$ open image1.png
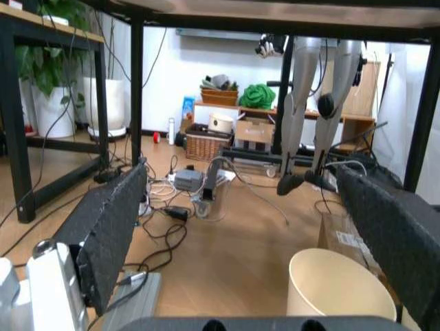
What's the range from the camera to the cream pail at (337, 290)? 63.7 centimeters
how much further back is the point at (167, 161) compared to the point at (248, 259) 104.5 centimeters
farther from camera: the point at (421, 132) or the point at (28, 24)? the point at (28, 24)
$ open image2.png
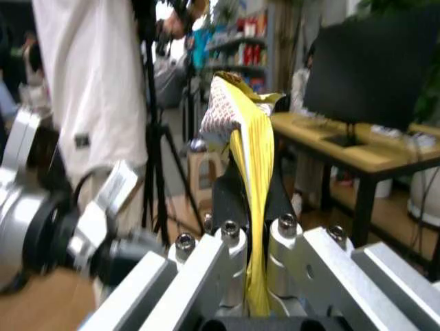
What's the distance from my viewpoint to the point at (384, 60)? 96.9 centimeters
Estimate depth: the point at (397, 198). 235.7 centimeters
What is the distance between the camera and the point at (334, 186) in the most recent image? 263.5 centimeters
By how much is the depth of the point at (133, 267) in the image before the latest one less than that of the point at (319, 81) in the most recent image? 37.5 centimeters
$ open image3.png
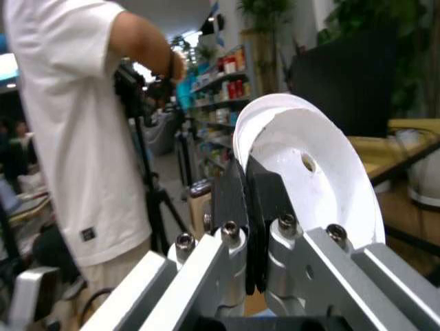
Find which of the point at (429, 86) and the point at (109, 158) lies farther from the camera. the point at (429, 86)
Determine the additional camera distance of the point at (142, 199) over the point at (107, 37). 16.3 centimeters
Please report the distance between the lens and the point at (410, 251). 163.9 centimeters
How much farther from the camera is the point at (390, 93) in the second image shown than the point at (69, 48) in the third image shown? 33.6 centimeters
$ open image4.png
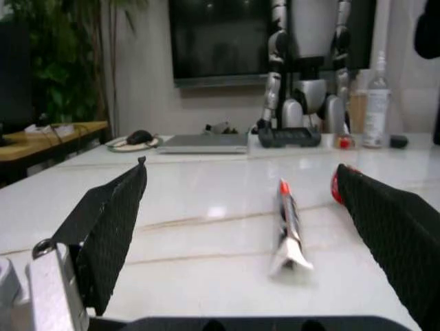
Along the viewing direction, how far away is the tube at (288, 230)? 31.8 centimeters
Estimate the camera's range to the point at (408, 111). 173.4 centimeters
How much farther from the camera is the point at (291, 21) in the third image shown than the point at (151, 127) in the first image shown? 53.5 centimeters
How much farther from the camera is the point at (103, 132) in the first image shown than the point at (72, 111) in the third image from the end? 111.5 centimeters
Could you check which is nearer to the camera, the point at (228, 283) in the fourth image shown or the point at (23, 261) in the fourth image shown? the point at (228, 283) in the fourth image shown
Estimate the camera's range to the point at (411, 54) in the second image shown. 87.4 centimeters
